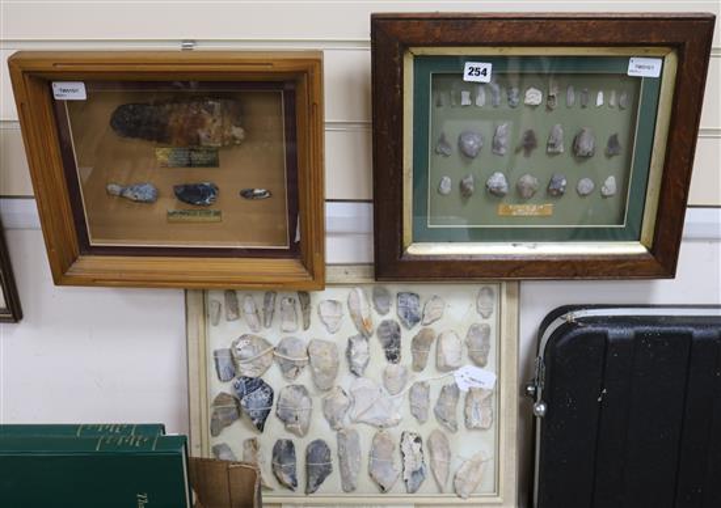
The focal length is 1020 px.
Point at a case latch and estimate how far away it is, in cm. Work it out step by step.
Pixel: (538, 389)
Edges: (538, 417), (539, 356)
Size in the image = sqrt((539 - 538)**2 + (417 - 356)**2) = 61 px
Real size ~ 7.6 cm
Depth = focal length * real size / size in the image = 1020 * 7.6 / 61 = 127.1 cm
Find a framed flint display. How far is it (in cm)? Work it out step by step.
Pixel: (361, 390)
Edges: (190, 375), (515, 406)
Size in the image = sqrt((515 - 190)**2 + (406 - 375)**2) = 326 px
Real size ~ 42.0 cm
Depth = focal length * real size / size in the image = 1020 * 42.0 / 326 = 131.4 cm
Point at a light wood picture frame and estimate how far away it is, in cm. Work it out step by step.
Pixel: (152, 153)
Edges: (24, 135), (323, 195)
Size in the image = sqrt((323 - 24)**2 + (195 - 135)**2) = 305 px
Real size ~ 36.5 cm
Depth = focal length * real size / size in the image = 1020 * 36.5 / 305 = 122.1 cm
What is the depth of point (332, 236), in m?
1.28
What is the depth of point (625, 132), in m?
1.21
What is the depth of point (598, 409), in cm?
125.5
